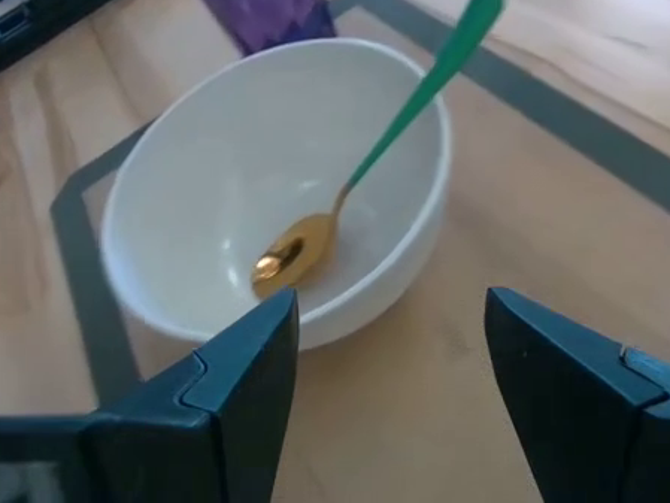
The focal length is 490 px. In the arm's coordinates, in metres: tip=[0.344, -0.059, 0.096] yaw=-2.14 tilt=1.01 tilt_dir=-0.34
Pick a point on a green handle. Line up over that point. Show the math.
Green handle: pixel (487, 2)
Where the gripper would land: (473, 419)
Offset right in the image ≈ 0.036 m
Offset up in the image ≈ 0.109 m
Image right, in the arm's axes = (cos(yaw), sin(yaw)) = (cos(-2.14), sin(-2.14)) = (-0.539, -0.842)
Image up, in the arm's axes = (-sin(yaw), cos(yaw)) = (0.842, -0.539)
Move = offset right · image right + offset up · image up = 0.036 · (-0.539, -0.842) + 0.109 · (0.842, -0.539) = (0.072, -0.089) m
Target = tip + move = (0.344, -0.059) + (0.072, -0.089) = (0.416, -0.148) m
Distance to move = √(0.072² + (-0.089)²) = 0.114 m
Lined up already (within 0.02 m)? 0.114 ≥ 0.02, so no
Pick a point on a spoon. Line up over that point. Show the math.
Spoon: pixel (294, 255)
Where the gripper would land: (473, 419)
Offset right in the image ≈ -0.069 m
Offset up in the image ≈ 0.073 m
Image right, in the arm's axes = (cos(yaw), sin(yaw)) = (cos(-2.14), sin(-2.14)) = (-0.539, -0.842)
Image up, in the arm's axes = (-sin(yaw), cos(yaw)) = (0.842, -0.539)
Move = offset right · image right + offset up · image up = -0.069 · (-0.539, -0.842) + 0.073 · (0.842, -0.539) = (0.099, 0.019) m
Target = tip + move = (0.344, -0.059) + (0.099, 0.019) = (0.443, -0.040) m
Distance to move = √(0.099² + 0.019²) = 0.101 m
Lined up already (within 0.02 m)? 0.101 ≥ 0.02, so no
